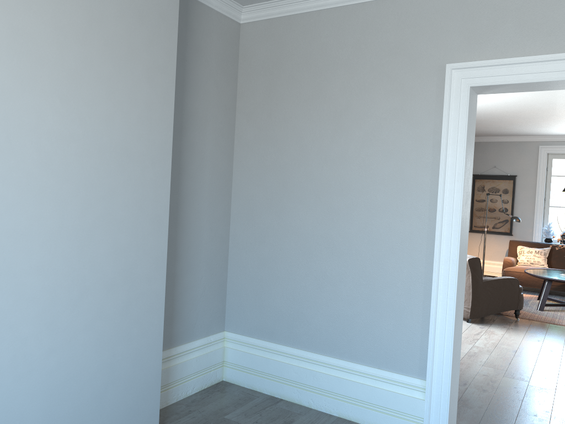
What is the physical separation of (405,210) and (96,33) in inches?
76.3

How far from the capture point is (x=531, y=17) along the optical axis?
260 cm

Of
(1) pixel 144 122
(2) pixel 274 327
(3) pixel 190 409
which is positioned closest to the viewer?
(1) pixel 144 122

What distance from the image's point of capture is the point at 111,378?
8.13 feet

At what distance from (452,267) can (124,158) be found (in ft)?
6.21

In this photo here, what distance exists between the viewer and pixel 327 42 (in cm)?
325

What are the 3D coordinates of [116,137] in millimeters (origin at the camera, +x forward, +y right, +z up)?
(2411, -817, 353)

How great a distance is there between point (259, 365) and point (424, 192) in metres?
1.67

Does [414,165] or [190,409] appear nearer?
[414,165]

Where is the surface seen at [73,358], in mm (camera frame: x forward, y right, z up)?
(2282, -974, -698)

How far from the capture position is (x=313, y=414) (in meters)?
3.15

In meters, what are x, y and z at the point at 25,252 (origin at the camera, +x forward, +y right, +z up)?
(2.06, -1.08, -0.18)

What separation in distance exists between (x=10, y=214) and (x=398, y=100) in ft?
7.15

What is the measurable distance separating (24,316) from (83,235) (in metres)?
0.43

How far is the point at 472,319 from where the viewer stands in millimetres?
6002

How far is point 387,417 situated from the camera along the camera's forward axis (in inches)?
117

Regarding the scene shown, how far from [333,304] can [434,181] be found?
1.02 meters

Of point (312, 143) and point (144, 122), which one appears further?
point (312, 143)

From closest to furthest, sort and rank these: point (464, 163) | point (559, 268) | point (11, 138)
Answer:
point (11, 138), point (464, 163), point (559, 268)

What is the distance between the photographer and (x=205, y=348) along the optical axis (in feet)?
11.4

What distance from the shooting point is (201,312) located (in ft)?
11.3

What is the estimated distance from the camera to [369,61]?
309 cm

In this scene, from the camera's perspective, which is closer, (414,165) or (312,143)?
(414,165)
